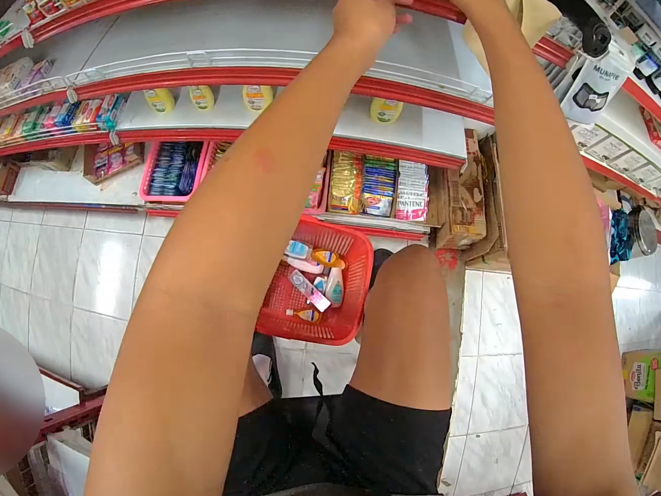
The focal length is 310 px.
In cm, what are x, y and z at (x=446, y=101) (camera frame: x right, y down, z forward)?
(20.1, -25.8, 47.5)

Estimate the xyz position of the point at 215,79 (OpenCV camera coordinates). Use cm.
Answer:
(-20.1, -29.5, 45.9)

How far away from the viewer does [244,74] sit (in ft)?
1.496

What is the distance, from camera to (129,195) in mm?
837

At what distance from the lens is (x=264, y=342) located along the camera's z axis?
0.870m

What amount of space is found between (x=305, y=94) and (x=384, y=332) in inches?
12.20

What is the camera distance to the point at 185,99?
64.4 centimetres

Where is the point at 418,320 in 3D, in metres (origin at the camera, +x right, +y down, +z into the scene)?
(0.114, 0.094, 0.388)

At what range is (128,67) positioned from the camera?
0.404 meters

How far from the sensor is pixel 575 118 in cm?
46.2

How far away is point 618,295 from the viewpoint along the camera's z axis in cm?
112.0

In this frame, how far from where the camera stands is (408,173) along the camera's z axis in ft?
2.969

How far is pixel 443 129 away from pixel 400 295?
0.497 metres

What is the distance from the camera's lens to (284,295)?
36.92 inches
